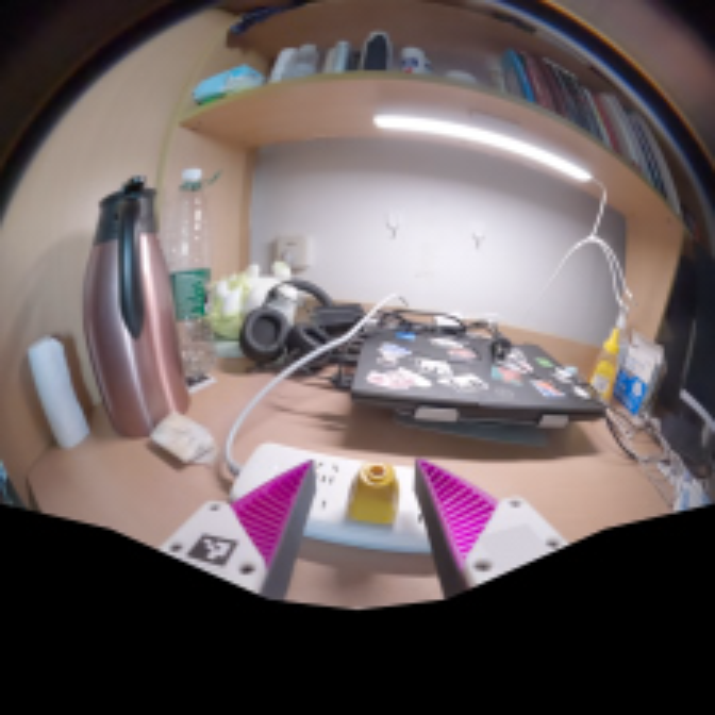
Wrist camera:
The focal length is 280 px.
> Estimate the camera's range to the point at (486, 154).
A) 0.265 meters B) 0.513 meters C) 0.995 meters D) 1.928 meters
B)
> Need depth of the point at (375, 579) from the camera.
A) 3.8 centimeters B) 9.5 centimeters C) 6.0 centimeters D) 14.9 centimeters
D)
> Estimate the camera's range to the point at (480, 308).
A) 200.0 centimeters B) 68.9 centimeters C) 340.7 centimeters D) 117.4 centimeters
B)
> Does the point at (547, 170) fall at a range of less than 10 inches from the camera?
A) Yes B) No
B)
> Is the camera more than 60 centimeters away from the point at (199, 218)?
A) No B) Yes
A)
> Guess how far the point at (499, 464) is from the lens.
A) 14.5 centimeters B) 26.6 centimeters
B)
